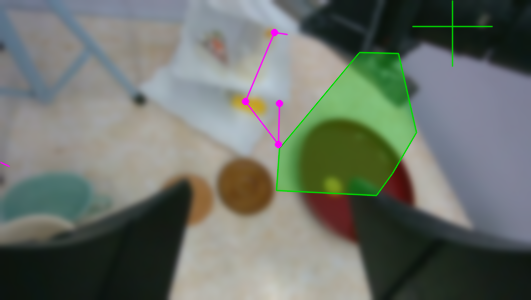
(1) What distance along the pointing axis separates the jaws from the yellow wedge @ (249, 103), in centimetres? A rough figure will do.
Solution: Approx. 37 cm.
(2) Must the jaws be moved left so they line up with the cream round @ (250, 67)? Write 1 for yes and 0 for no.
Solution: 1
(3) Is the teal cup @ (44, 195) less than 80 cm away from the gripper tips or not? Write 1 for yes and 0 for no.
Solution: 1
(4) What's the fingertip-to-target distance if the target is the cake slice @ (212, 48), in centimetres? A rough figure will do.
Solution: Approx. 34 cm.
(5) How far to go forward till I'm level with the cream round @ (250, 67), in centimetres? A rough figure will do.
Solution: Approx. 31 cm.
